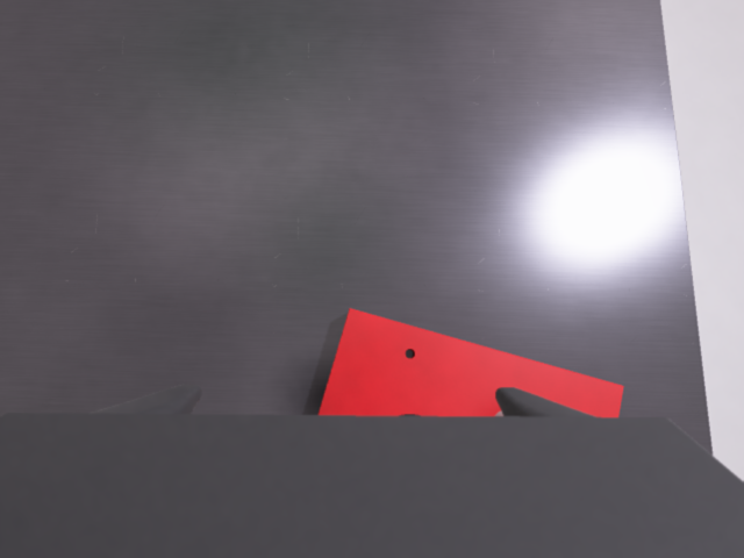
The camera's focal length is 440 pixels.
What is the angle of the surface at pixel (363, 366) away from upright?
90 degrees.
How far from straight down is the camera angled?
11 degrees.
